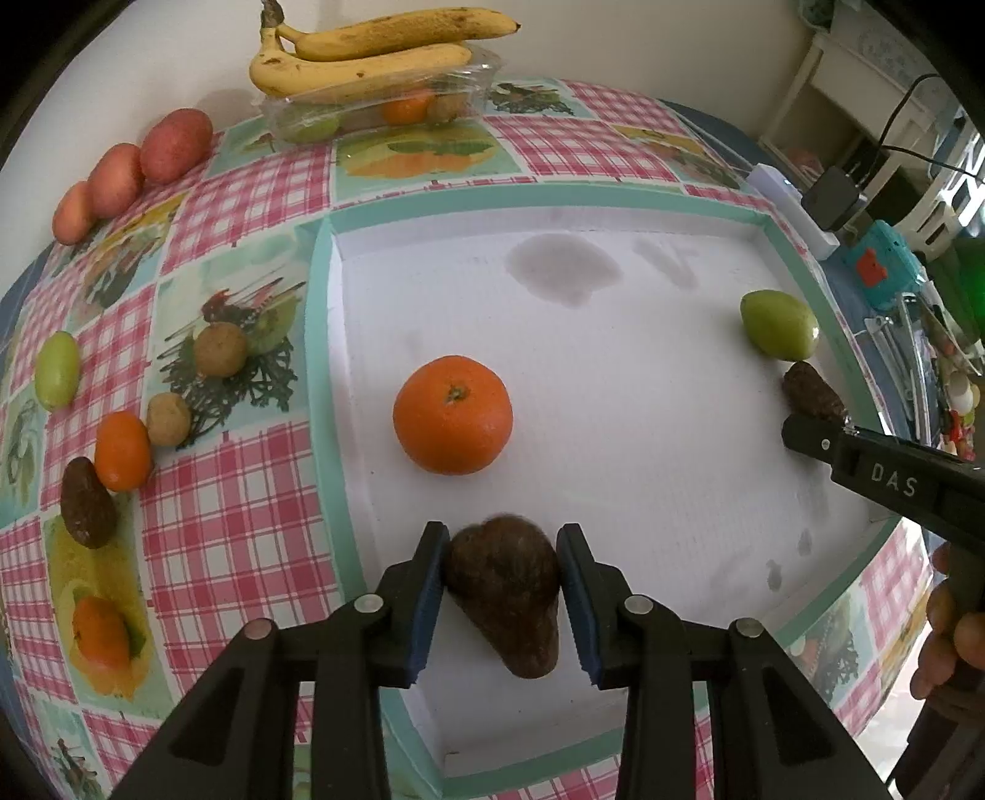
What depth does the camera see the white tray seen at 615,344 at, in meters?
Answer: 0.161 m
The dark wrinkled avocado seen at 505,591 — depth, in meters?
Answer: 0.092 m
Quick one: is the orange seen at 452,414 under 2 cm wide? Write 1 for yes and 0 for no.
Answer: 0
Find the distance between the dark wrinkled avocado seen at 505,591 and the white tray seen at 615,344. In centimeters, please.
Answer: 11.8 cm
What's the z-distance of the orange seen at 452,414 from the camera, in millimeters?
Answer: 108 mm
